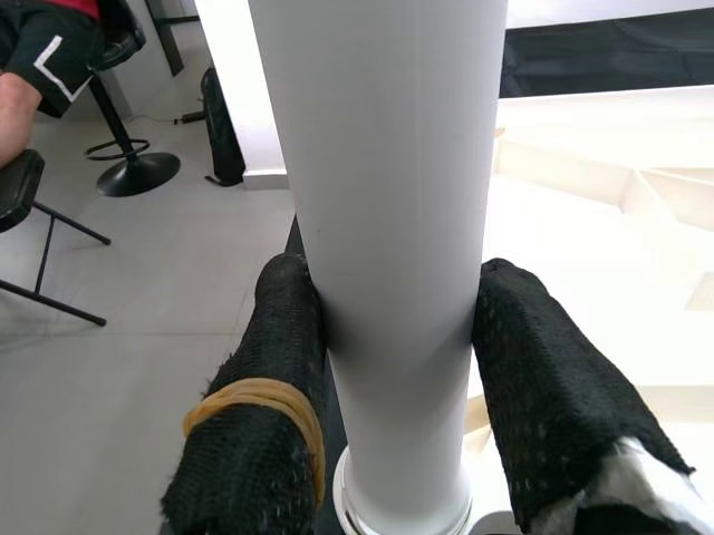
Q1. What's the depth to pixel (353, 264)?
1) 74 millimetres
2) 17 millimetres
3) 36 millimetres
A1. 1) 74 millimetres

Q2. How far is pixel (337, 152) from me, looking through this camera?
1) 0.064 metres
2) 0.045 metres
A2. 1) 0.064 metres

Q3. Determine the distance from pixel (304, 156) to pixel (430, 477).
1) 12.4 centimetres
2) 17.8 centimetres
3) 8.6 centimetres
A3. 3) 8.6 centimetres

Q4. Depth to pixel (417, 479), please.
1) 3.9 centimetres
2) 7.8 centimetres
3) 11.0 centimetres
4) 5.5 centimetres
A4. 3) 11.0 centimetres

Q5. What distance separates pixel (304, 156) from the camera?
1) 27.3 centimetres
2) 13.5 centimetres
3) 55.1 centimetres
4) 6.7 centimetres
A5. 4) 6.7 centimetres

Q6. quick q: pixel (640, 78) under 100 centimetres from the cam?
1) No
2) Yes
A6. 2) Yes

